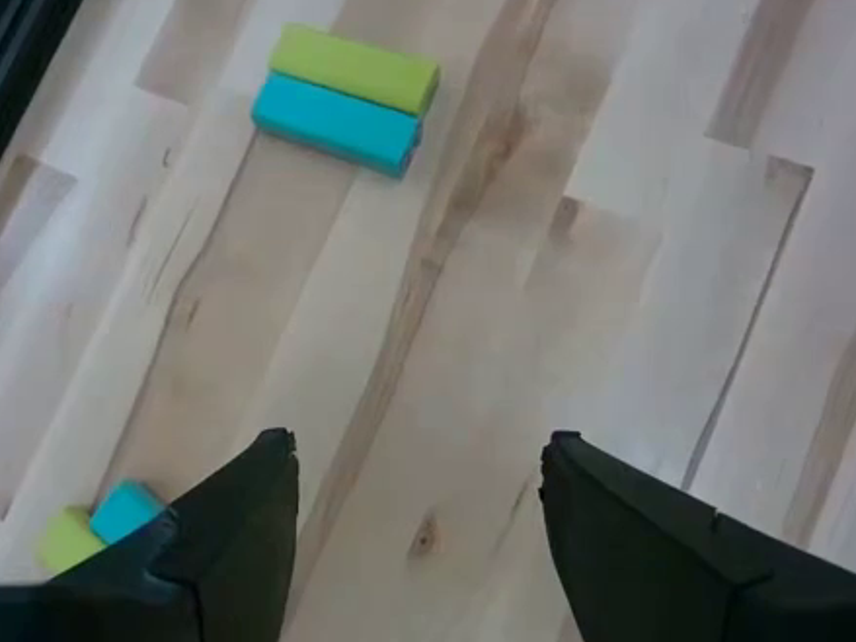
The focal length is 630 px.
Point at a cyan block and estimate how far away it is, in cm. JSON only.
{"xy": [131, 506], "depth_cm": 26.8}
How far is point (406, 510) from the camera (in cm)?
25.8
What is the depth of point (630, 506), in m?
0.076
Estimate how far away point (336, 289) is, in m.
0.280
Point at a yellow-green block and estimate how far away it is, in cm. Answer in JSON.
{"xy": [365, 71], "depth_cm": 28.0}
